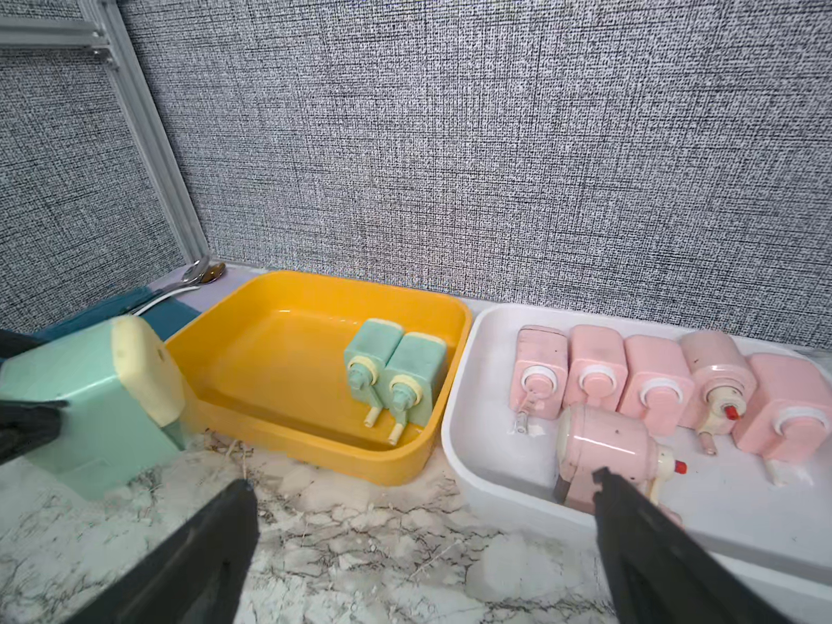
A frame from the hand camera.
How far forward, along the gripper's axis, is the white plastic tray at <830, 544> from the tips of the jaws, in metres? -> Around 0.117 metres forward.
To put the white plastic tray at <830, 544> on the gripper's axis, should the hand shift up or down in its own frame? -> Shift down.
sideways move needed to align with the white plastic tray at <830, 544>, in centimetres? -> Close to 33.7 centimetres to the right.
